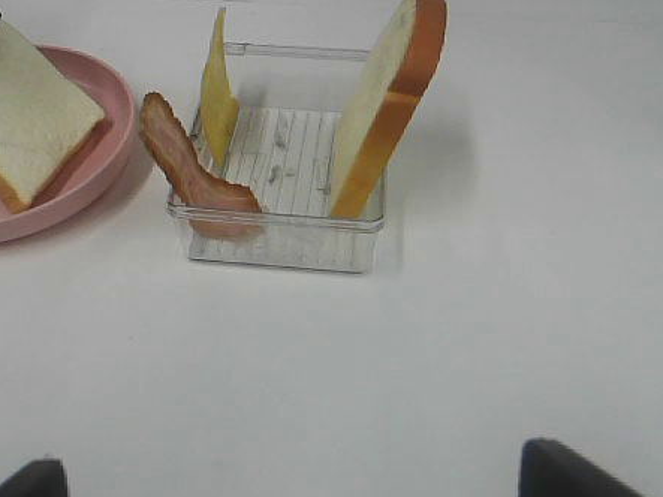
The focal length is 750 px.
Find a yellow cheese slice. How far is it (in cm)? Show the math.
Pixel: (217, 102)
Edges: (220, 8), (220, 166)
Size in pixels = 166 − 8 = 158 px
True size ≈ 10.7 cm
Depth = focal length × true size ÷ size in pixels = 750 × 10.7 ÷ 158 = 50.8 cm
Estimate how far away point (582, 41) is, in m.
0.636
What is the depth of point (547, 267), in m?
0.472
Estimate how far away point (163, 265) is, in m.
0.477
